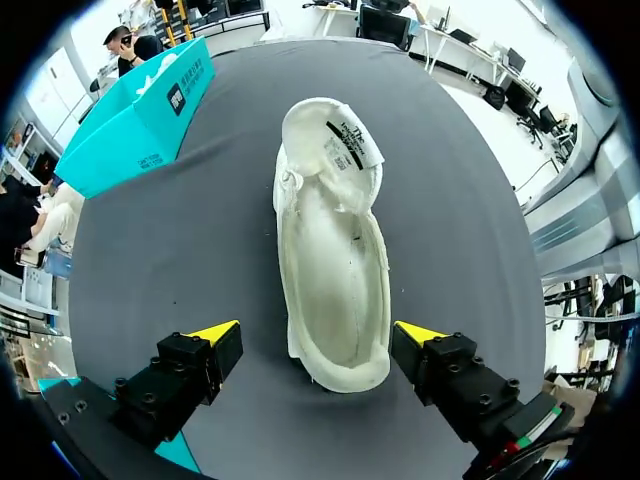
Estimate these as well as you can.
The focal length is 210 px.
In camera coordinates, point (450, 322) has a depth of 21.5 cm.
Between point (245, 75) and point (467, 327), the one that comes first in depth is point (467, 327).
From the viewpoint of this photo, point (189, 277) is 22.2 cm away.
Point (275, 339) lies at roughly 20.6 cm from the camera.
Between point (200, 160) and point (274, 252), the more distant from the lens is point (200, 160).
